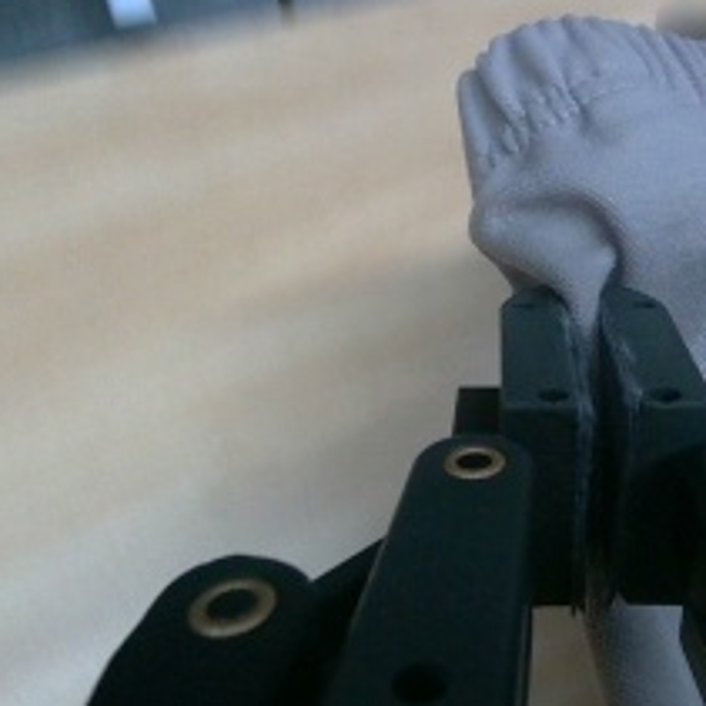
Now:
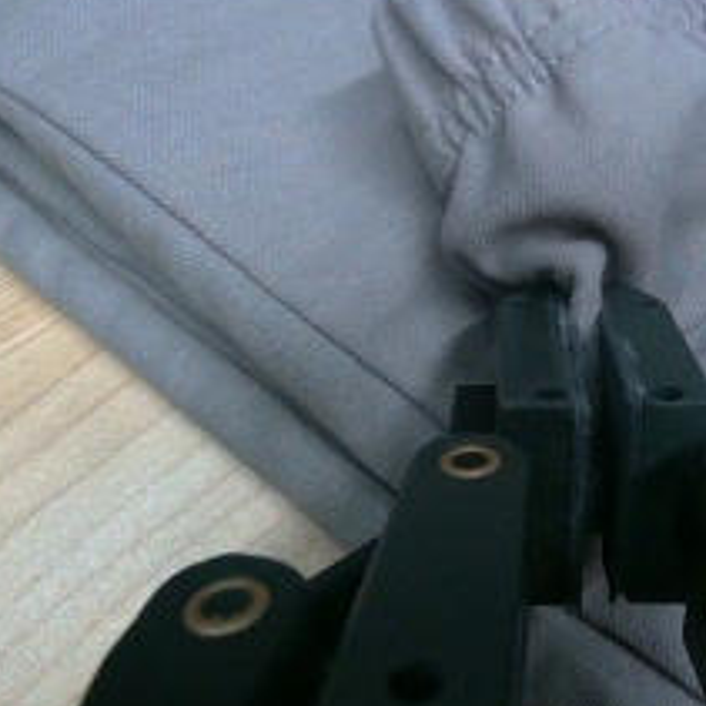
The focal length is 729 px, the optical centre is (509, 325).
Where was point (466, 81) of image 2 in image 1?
moved
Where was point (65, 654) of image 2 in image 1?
out of view
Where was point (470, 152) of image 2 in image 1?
moved
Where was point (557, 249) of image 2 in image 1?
moved
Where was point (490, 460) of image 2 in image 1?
on the gripper
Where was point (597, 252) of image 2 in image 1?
moved
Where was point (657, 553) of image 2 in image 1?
on the gripper
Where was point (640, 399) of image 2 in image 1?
on the gripper
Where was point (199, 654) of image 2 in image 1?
on the gripper
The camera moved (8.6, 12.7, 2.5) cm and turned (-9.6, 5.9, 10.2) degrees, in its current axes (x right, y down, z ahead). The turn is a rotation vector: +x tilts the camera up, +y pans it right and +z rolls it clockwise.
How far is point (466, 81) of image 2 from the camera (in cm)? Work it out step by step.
Same point in image 1: it moved, so can't triangulate
Depth: about 9.6 cm
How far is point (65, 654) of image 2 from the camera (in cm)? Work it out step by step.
Same point in image 1: out of view, so can't triangulate
Depth: about 9.5 cm
